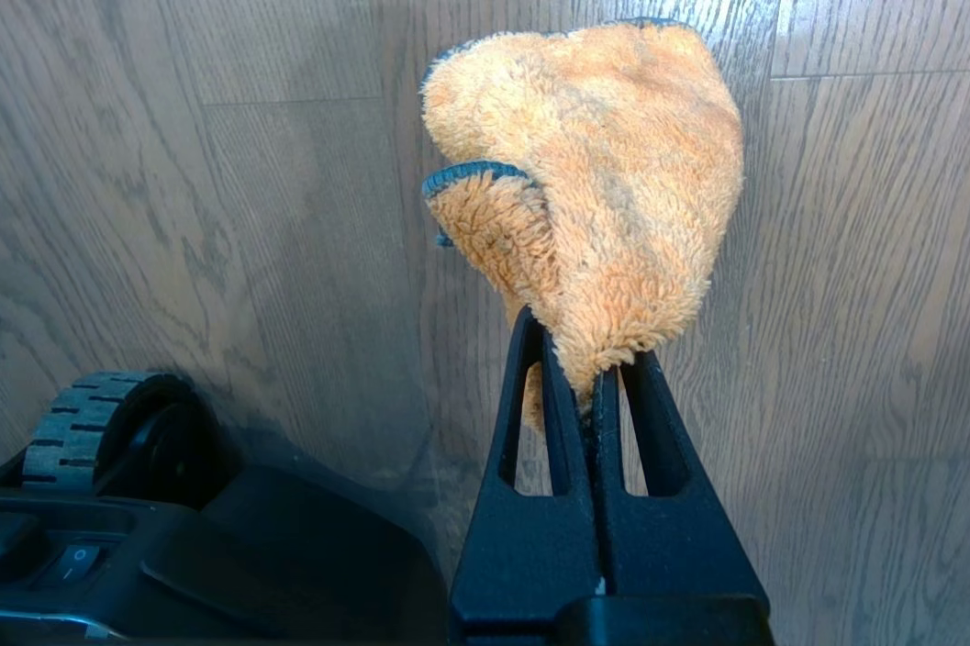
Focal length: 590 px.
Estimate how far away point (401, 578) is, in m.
0.51
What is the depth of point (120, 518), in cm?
35.3
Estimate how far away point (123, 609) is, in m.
0.30
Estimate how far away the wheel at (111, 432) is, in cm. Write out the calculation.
Physical size ~ 13.5 cm
Edge pixels: (37, 424), (218, 444)
Apparent size = sqrt((218 - 37)**2 + (444 - 424)**2) = 182 px
Depth = focal length * physical size / apparent size = 590 * 13.5 / 182 = 43.8 cm
